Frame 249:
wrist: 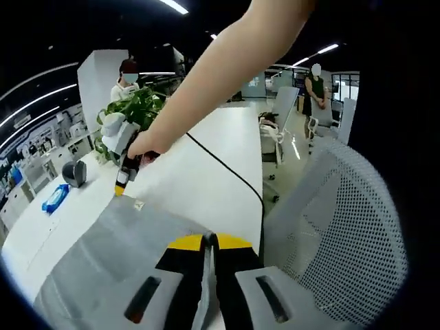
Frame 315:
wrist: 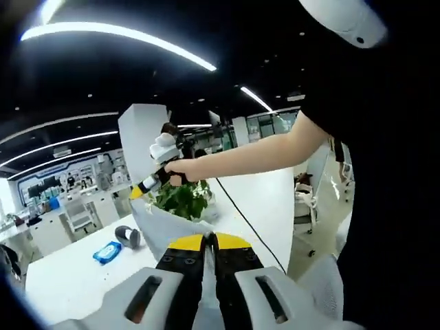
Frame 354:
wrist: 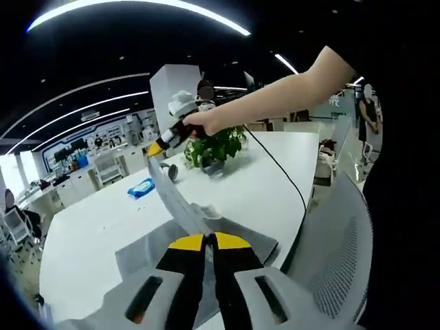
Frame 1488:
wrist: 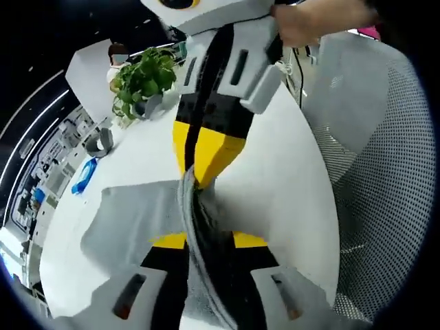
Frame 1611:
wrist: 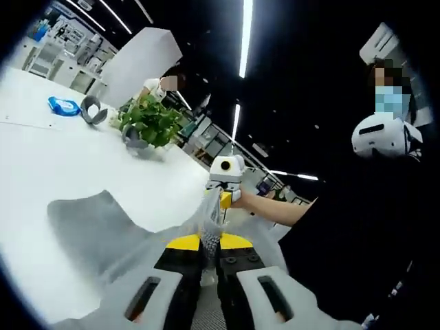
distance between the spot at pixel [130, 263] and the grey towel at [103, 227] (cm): 8.7
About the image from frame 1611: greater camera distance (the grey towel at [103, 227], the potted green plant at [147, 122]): potted green plant
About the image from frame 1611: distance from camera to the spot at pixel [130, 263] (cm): 18.5
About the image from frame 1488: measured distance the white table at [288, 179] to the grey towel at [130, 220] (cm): 25.6
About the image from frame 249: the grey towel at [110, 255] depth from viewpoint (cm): 18.2
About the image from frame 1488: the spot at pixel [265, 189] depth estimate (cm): 17.4
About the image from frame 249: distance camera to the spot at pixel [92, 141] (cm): 237.2
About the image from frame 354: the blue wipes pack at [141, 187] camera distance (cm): 74.2
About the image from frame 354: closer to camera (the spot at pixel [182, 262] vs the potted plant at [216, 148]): spot at pixel [182, 262]
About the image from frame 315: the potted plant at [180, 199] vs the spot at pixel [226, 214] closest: potted plant at [180, 199]
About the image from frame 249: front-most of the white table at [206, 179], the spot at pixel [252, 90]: white table at [206, 179]
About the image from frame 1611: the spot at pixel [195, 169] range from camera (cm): 143.5
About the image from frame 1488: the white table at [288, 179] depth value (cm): 17.1
